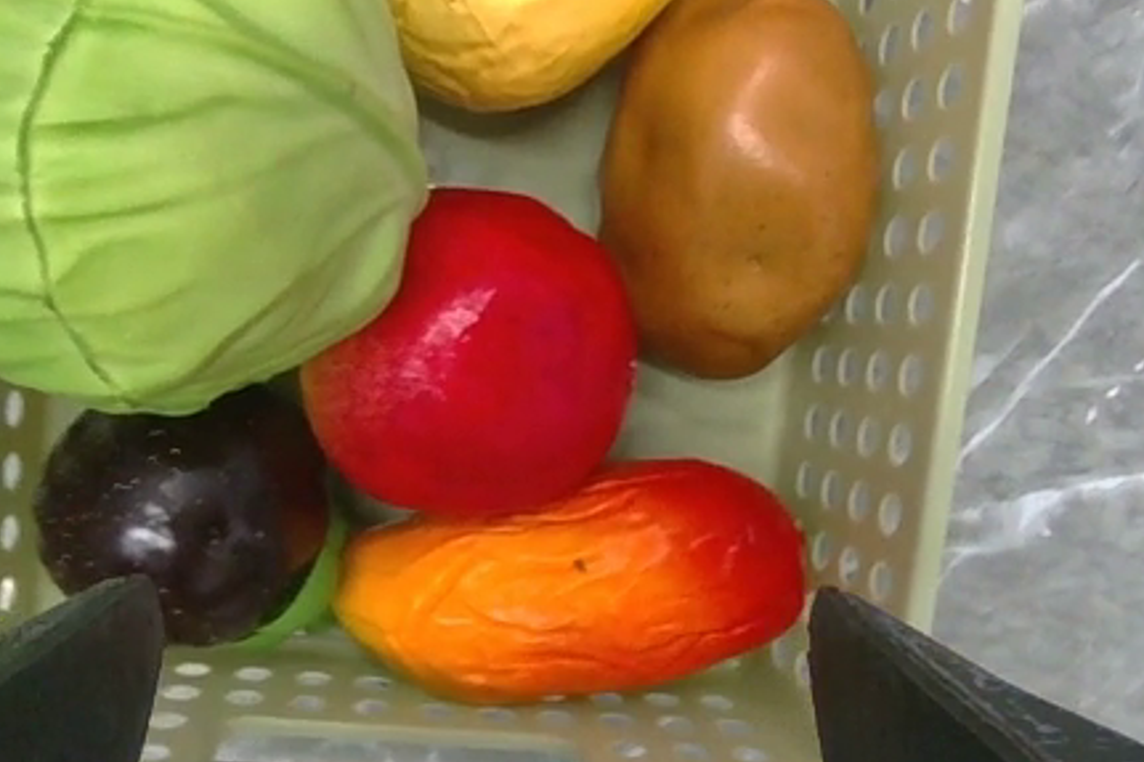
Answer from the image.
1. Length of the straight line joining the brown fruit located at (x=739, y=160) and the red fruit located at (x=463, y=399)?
0.077 m.
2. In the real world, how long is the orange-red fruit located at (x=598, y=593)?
0.105 m.
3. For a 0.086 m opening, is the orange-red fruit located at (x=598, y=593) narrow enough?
Yep.
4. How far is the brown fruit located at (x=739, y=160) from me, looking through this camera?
0.240 m.
